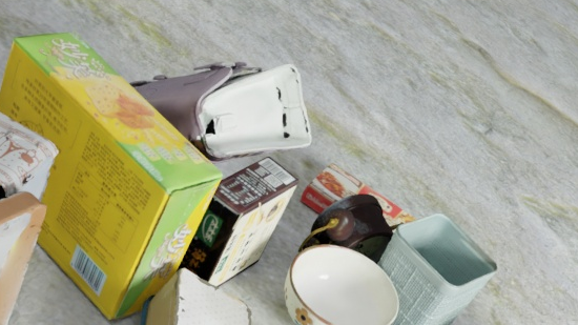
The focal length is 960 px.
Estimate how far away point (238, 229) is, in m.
0.889
